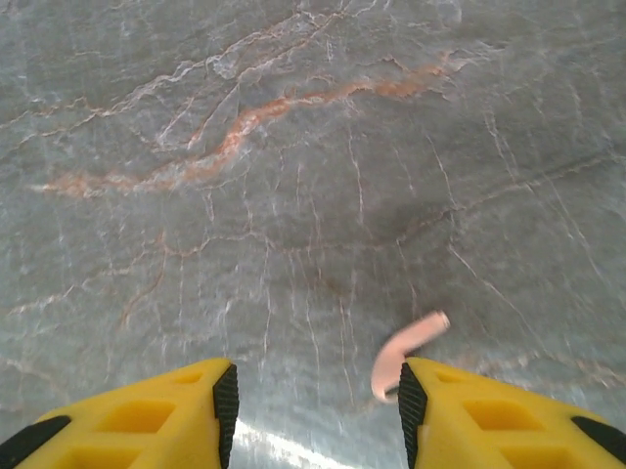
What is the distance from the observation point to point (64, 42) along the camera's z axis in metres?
0.162

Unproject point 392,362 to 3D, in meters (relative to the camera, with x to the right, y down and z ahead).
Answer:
(0.025, 0.044, 0.128)

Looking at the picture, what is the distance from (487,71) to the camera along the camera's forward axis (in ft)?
0.398

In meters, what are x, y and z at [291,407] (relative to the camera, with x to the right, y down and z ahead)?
(-0.009, 0.063, 0.137)

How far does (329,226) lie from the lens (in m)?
0.134

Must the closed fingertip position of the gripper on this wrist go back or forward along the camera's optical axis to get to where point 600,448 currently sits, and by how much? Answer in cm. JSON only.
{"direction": "back", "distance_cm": 3.9}

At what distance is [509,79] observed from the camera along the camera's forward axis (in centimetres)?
12.0

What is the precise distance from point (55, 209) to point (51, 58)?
66 mm

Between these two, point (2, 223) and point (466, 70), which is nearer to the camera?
point (466, 70)

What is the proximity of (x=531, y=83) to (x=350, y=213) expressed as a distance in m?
0.070

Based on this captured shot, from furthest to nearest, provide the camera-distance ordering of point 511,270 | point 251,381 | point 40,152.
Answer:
point 40,152
point 251,381
point 511,270

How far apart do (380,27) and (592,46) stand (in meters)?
0.065

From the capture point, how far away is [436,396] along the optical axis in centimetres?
7.0

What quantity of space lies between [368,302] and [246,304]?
0.045 metres

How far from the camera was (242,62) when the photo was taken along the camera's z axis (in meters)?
0.142

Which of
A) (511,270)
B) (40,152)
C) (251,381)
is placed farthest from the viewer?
(40,152)

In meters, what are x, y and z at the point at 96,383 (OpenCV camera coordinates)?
(-0.092, 0.063, 0.158)

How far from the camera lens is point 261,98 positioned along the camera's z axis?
5.51 inches

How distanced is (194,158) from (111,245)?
0.051m

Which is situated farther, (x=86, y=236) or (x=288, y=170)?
(x=86, y=236)

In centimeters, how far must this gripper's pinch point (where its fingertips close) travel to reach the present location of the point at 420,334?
4.7

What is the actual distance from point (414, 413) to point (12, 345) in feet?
0.590

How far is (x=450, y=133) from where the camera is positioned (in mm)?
124

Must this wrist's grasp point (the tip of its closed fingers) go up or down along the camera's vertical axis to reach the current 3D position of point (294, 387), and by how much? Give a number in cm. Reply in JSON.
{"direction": "down", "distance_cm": 2.1}

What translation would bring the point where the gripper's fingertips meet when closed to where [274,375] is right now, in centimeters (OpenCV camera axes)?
(-1.6, 1.7, 4.5)

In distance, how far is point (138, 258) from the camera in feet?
0.501
